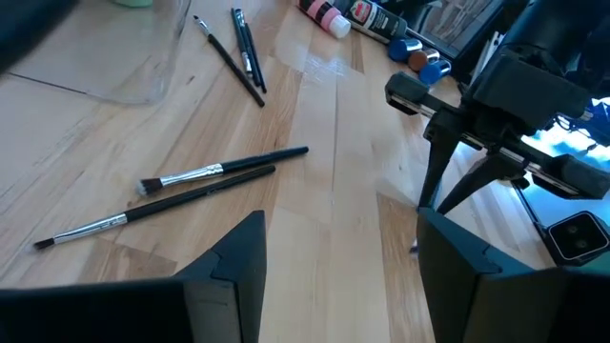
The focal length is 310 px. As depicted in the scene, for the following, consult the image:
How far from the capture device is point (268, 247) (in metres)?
0.189

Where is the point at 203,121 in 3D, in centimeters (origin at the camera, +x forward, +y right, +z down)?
(23.4, -7.9, -4.0)

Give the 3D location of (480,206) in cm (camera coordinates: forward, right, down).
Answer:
(34.1, 19.3, 3.5)

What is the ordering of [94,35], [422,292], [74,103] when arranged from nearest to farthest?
[74,103] → [422,292] → [94,35]

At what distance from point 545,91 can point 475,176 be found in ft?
0.271

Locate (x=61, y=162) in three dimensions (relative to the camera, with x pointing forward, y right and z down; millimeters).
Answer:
(166, -133, -7)

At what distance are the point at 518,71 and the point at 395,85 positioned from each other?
9.6cm

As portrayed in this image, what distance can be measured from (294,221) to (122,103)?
0.471 ft

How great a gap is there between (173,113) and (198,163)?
0.049 meters

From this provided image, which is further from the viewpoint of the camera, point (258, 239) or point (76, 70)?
point (76, 70)

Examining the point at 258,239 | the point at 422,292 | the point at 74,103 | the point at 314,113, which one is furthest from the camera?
the point at 314,113

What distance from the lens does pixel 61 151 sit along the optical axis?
170 mm

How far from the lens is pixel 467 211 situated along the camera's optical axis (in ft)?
1.047

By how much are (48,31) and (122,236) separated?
17.9 cm

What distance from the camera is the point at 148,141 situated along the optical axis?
0.655 feet

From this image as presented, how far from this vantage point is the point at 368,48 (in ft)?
1.711

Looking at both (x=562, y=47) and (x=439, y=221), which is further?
(x=562, y=47)

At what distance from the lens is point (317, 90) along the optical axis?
34.5 cm

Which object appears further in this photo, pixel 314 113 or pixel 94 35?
pixel 314 113

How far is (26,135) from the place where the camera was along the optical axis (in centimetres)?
16.7

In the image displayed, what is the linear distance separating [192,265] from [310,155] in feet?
0.657

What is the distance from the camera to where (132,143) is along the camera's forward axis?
0.635 feet

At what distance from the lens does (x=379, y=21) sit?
539 millimetres
